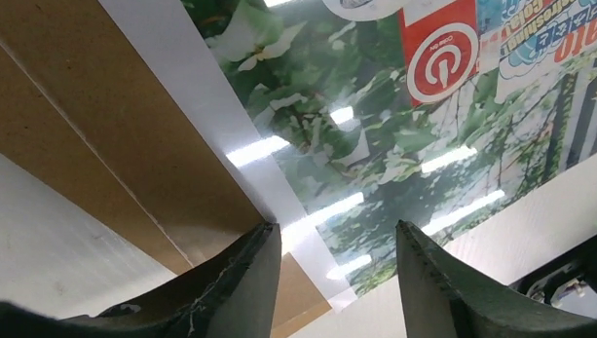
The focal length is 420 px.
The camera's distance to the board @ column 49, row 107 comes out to 10 centimeters.
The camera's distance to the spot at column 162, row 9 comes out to 9 centimeters.
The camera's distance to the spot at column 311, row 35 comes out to 11 centimeters.
